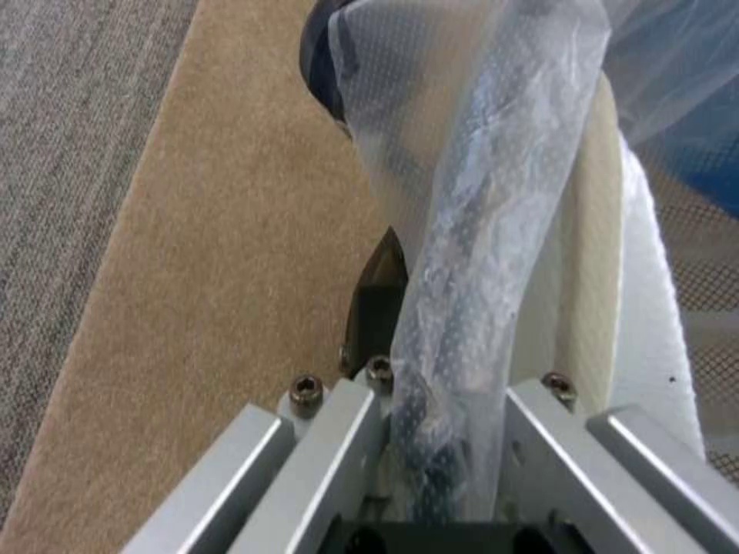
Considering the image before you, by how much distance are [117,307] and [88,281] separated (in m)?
0.041

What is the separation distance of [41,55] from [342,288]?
1.389 feet

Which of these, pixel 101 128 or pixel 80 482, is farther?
pixel 101 128

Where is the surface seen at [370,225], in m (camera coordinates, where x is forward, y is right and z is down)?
(0.446, 0.002, -0.048)

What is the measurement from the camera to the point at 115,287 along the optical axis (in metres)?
0.374

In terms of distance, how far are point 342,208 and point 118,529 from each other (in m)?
0.316

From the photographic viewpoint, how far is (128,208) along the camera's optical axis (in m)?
0.402

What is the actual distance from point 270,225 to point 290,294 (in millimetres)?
67

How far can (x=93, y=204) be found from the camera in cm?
40.2

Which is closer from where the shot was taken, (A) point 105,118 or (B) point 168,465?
(B) point 168,465

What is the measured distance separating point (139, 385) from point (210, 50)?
1.083ft

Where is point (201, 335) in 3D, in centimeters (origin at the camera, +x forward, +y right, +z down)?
(37.5, -16.8, 4.2)

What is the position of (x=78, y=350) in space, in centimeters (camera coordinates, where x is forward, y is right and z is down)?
(35.1, -27.5, 5.0)

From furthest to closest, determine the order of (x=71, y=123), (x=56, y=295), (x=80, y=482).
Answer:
1. (x=71, y=123)
2. (x=56, y=295)
3. (x=80, y=482)

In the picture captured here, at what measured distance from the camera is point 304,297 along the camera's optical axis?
1.334ft

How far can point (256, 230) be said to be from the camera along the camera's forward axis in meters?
0.420

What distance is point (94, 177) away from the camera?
41.1 cm

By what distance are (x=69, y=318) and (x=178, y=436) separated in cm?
14.3

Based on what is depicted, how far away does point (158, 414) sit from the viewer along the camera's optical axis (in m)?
0.346

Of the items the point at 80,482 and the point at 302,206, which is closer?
the point at 80,482

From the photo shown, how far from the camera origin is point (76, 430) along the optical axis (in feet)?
1.086

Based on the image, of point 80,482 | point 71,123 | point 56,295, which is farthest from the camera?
point 71,123

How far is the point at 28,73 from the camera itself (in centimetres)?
43.6
